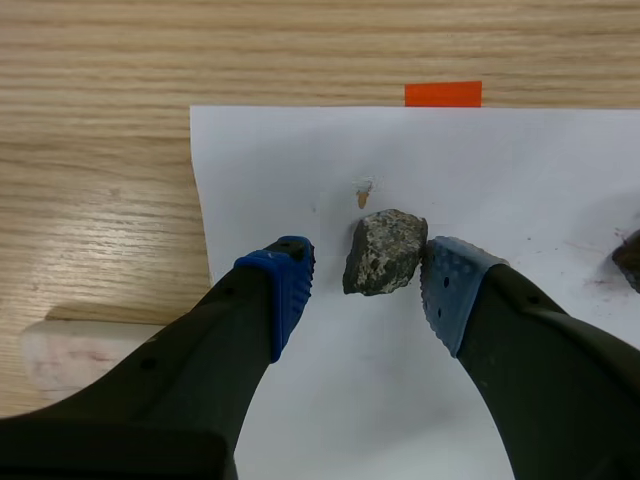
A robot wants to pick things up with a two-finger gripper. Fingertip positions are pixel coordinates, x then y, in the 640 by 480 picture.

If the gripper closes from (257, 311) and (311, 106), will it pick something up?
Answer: No

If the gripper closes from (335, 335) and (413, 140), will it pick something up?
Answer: Yes

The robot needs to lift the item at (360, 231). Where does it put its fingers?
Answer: [[313, 234], [445, 267]]

